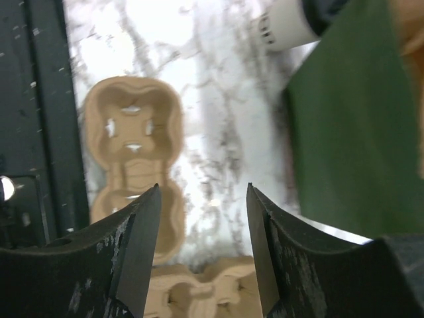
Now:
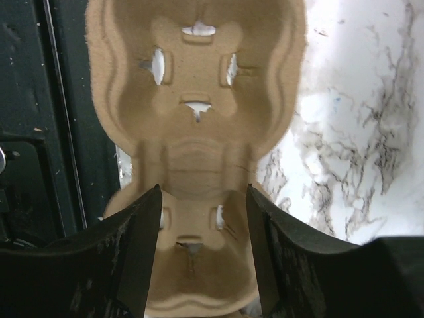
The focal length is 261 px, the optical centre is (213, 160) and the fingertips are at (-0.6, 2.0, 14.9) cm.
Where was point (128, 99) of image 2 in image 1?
[102, 143]
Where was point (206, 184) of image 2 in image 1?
[146, 182]
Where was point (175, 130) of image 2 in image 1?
[125, 157]
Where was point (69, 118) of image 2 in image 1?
[51, 161]
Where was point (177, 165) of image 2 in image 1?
[130, 173]
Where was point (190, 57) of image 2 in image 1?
[127, 122]
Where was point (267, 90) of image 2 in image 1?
[169, 134]
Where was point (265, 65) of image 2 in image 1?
[166, 124]
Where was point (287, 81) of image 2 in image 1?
[177, 130]
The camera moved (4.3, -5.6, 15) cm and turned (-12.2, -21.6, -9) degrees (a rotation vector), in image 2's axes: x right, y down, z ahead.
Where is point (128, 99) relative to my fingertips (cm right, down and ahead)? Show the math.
Match in image 1: (102, 143)
Lens distortion: small
Corrected for the turn = (102, 143) rotated by (12.2, 21.6, 9) degrees = (212, 80)
Parallax in x = 212 - 128 = 84 px
Pixels from centre = 212 - 213 = -1 px
Depth = (focal length * move right - pixels from centre * move ahead) / parallax = (261 * 4.3 - (-1) * 15) / 84 = (1122.3 - (-15)) / 84 = 1137.3 / 84 = 13.5 cm
Right of the camera = (x - centre x) * depth / focal length = (128 - 213) * 13.5 / 261 = -4.4 cm
Down from the camera = (y - centre y) * depth / focal length = (99 - 160) * 13.5 / 261 = -3.2 cm
From the fingertips = (right, down, depth) - fingertips = (-4.4, -3.2, 13.5) - (-0.6, 2.0, 14.9) = (-3.8, -5.2, -1.4) cm
Between the fingers? no
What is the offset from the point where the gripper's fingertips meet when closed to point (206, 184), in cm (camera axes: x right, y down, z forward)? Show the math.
Match in image 1: (146, 182)
Lens distortion: small
Corrected for the turn = (146, 182) rotated by (12.2, 21.6, 9) degrees = (248, 123)
Parallax in y = 123 - 184 = -61 px
Pixels from centre = 123 - 160 = -37 px
Depth = (focal length * move down - pixels from centre * move ahead) / parallax = (261 * (-5.6) - (-37) * 15) / (-61) = (-1461.6 - (-555)) / (-61) = -906.6 / (-61) = 14.9 cm
Right of the camera = (x - centre x) * depth / focal length = (206 - 213) * 14.9 / 261 = -0.4 cm
Down from the camera = (y - centre y) * depth / focal length = (184 - 160) * 14.9 / 261 = 1.4 cm
From the fingertips = (right, down, depth) - fingertips = (-0.4, 1.4, 14.9) - (-0.6, 2.0, 14.9) = (0.2, -0.6, 0.0) cm
Between the fingers? yes
